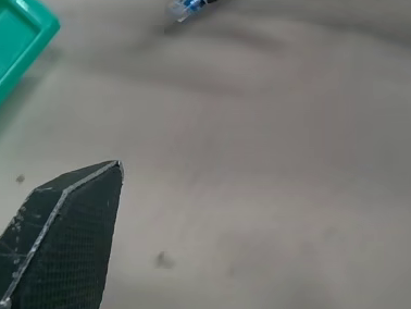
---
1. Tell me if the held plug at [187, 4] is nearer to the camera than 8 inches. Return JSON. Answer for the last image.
{"value": false}
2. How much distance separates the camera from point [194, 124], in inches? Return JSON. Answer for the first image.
{"value_in": 8.2}
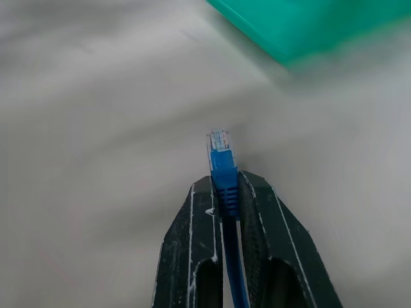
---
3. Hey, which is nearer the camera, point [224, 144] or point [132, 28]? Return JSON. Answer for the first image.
{"value": "point [224, 144]"}
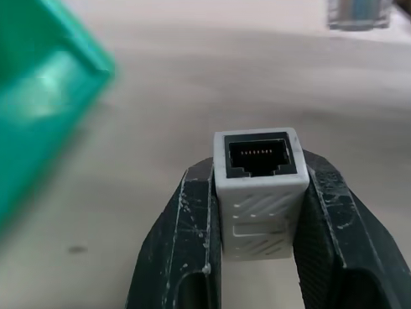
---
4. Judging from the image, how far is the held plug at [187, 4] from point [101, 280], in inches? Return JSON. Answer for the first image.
{"value_in": 8.2}
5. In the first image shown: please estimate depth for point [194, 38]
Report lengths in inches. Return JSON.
{"value_in": 9.9}
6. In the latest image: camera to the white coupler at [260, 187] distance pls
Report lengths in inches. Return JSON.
{"value_in": 2.9}
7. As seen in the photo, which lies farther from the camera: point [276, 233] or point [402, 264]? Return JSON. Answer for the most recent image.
{"value": "point [276, 233]"}
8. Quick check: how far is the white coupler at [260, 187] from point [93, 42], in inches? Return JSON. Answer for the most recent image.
{"value_in": 4.7}
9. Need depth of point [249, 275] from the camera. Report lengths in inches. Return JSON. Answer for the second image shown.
{"value_in": 2.7}
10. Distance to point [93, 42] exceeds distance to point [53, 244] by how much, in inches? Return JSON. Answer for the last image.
{"value_in": 1.8}
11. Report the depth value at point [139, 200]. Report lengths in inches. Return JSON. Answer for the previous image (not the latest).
{"value_in": 4.5}
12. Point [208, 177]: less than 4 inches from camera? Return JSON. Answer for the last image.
{"value": true}
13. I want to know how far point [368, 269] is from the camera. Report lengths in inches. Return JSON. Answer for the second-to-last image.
{"value_in": 3.5}
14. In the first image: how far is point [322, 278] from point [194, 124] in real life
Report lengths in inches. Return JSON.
{"value_in": 3.7}
